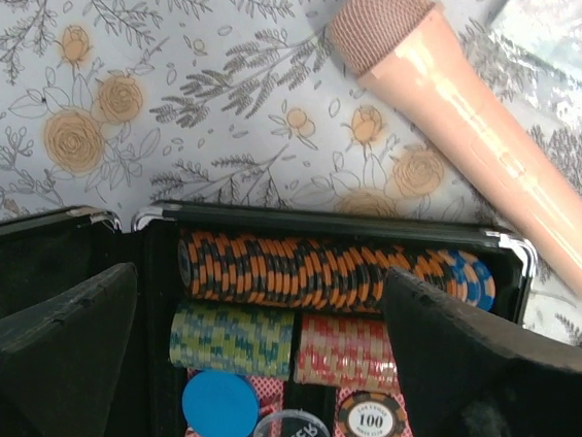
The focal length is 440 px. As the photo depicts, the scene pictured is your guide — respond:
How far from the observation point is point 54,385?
0.088 meters

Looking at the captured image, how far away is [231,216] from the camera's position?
0.231m

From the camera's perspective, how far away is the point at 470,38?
0.760ft

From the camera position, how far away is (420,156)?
249mm

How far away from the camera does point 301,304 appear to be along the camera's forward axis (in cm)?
24.0

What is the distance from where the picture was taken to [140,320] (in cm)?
24.8

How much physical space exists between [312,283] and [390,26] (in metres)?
0.126

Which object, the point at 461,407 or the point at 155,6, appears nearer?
the point at 461,407

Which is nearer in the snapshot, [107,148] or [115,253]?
[115,253]

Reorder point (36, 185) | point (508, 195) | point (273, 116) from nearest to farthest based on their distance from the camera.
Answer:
point (508, 195) → point (273, 116) → point (36, 185)

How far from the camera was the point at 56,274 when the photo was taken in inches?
8.67

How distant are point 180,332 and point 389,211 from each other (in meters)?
0.136

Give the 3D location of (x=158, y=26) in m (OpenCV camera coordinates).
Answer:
(-0.074, -0.107, 0.241)

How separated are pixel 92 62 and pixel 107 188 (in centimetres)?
7.4

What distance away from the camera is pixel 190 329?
9.46 inches

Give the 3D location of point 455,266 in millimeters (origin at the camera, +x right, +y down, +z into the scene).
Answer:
(83, 24, 229)

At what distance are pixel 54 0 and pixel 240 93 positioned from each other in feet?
0.389

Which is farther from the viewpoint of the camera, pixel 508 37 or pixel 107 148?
pixel 107 148

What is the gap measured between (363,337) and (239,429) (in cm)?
10.7

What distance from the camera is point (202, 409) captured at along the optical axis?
0.914 feet

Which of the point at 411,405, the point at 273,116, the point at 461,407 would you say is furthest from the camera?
the point at 273,116

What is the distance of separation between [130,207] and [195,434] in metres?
0.157

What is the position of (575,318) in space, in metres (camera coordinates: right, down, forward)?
(0.166, 0.059, 0.268)
